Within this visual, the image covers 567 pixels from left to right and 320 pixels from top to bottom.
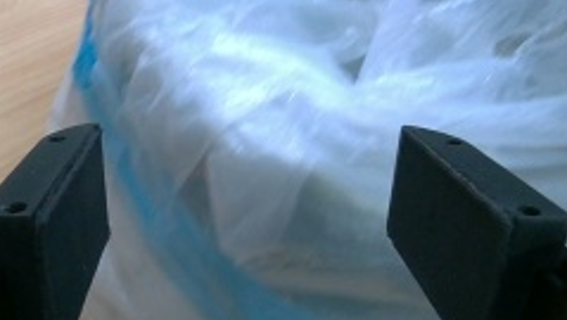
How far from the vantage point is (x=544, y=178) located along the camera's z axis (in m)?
0.17

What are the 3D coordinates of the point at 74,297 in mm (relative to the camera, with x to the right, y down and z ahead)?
(-36, 24, 85)

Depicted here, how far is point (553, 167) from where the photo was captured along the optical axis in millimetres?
171

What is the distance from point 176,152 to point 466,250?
8.2 centimetres

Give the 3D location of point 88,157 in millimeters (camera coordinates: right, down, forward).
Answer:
(-37, 0, 94)

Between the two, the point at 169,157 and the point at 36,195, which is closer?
the point at 36,195

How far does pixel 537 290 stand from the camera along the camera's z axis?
8.3 cm

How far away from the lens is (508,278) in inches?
3.24

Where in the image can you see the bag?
[335, 72]

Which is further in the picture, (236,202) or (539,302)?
(236,202)

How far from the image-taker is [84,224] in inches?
3.56

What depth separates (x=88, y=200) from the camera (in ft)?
0.31

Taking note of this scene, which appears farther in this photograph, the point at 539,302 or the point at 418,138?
the point at 418,138

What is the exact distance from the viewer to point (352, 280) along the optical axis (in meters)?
0.15

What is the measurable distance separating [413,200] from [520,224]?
28mm

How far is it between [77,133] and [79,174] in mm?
14

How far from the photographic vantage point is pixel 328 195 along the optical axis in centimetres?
12.9
